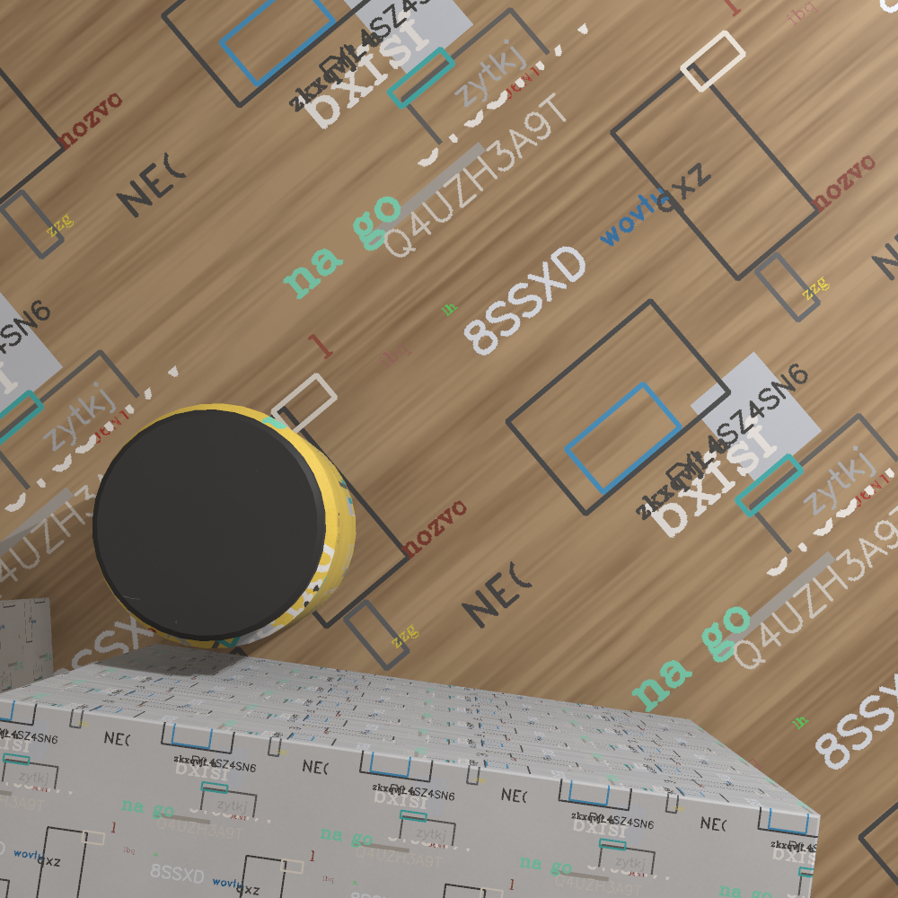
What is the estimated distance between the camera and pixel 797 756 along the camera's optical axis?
767 mm

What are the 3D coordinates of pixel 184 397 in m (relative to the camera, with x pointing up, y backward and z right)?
(0.022, -0.776, -0.112)

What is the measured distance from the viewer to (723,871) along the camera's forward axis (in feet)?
1.612

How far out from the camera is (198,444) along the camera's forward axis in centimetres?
62.5

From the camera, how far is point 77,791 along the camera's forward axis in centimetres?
49.3

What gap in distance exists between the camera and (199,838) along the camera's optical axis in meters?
0.492

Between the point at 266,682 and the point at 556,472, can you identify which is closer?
the point at 266,682

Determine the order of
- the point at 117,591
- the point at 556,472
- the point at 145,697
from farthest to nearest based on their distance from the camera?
the point at 556,472 > the point at 117,591 > the point at 145,697

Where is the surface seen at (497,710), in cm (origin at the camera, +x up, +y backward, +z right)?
(-9.6, -67.7, 1.8)

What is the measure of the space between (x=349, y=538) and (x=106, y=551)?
0.421ft

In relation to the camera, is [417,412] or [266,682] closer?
[266,682]

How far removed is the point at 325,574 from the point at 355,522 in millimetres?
123

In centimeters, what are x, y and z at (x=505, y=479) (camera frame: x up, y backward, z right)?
(-1.3, -77.4, 2.4)

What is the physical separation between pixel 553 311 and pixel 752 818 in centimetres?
32.8

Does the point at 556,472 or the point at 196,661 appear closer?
the point at 196,661

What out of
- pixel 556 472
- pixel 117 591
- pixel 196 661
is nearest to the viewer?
pixel 117 591

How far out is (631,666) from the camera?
769mm

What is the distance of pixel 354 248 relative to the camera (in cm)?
77.9

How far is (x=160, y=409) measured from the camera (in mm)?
776

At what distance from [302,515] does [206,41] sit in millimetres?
259

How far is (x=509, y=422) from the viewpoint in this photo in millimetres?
775

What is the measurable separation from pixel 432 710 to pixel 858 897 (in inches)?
9.27

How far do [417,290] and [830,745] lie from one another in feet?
0.845
